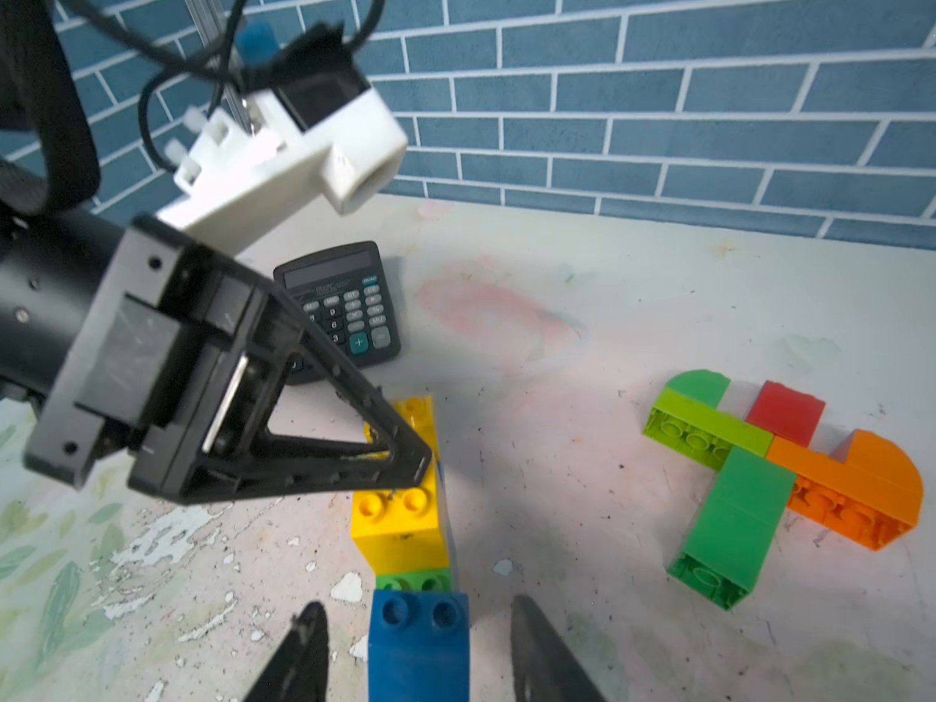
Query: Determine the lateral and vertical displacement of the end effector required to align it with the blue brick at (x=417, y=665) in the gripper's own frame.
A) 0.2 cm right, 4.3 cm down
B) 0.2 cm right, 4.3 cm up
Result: A
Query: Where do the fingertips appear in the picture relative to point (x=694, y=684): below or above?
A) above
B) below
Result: A
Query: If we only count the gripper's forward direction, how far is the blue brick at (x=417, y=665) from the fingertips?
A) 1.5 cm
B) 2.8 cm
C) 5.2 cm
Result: A
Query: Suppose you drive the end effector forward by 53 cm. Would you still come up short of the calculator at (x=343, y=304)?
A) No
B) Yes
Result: A
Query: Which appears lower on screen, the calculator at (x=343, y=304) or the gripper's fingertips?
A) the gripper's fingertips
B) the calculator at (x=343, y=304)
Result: A
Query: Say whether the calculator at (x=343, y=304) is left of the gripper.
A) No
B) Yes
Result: B
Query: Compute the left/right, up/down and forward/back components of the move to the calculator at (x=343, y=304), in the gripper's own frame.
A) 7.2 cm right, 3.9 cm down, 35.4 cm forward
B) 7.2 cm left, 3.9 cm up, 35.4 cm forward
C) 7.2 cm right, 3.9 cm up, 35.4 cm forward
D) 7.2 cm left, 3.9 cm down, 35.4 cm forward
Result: D
